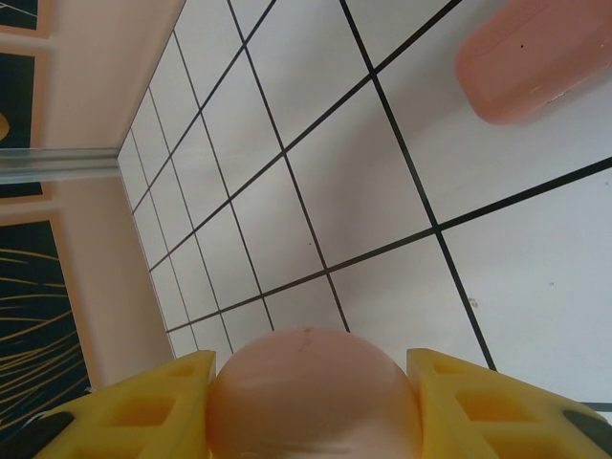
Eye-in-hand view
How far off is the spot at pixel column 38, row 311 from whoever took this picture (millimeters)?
approximately 561 mm
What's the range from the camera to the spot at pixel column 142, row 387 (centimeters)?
approximately 7.3 cm
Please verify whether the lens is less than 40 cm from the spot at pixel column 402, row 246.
yes
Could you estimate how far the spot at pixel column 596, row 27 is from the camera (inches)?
approximately 5.2 in
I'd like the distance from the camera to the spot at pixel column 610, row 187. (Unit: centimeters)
approximately 15.1 cm
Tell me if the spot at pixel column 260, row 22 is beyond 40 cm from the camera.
no
